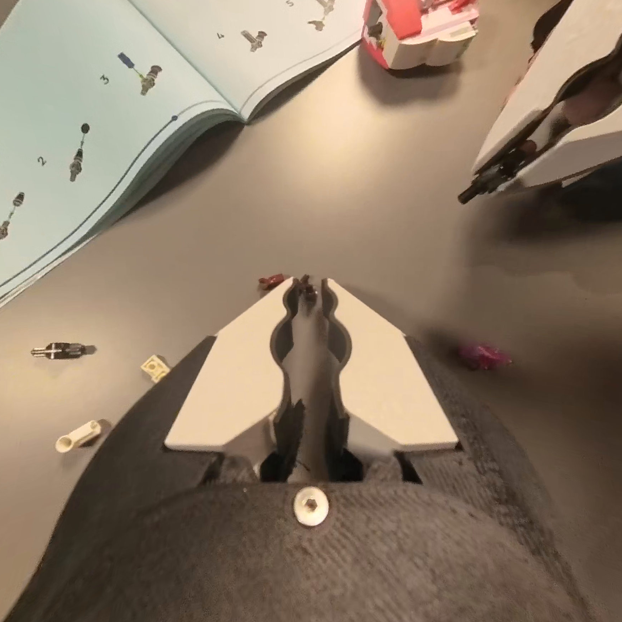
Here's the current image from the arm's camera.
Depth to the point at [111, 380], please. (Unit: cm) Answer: 14.8 centimetres.
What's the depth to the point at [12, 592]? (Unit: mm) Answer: Close to 130 millimetres.
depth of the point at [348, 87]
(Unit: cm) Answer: The depth is 18.7 centimetres.
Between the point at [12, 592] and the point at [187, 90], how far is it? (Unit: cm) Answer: Close to 25.5 centimetres.
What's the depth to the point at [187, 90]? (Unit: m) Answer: 0.156 metres or so.
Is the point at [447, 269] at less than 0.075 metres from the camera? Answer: no
